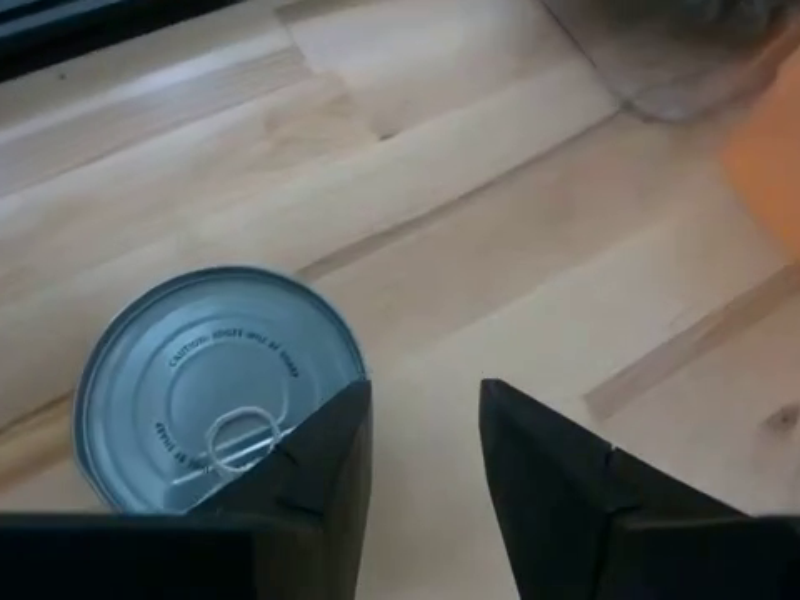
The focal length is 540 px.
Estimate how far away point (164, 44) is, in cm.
23.7
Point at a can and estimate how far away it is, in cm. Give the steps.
Location: (222, 357)
Edge pixels: (82, 468), (312, 291)
Span in pixels = sqrt((312 - 82)^2 + (468 - 291)^2) = 290 px
Physical span ≈ 8.3 cm
Depth = focal length * physical span / span in pixels = 540 * 8.3 / 290 = 15.5 cm
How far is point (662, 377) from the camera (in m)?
0.209
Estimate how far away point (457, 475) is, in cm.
18.9
